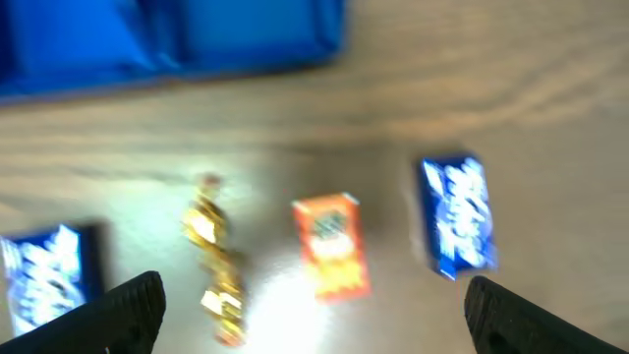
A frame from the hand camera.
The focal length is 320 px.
Looking at this photo's reflection in a mirror, which side of the picture is the blue plastic three-compartment tray at pixel x=80, y=43 on, left or right?
=> Right
If one arm comes in from the left edge of the photo and another from the right, which arm is farther from the blue pack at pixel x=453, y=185, left or right?
=> Left
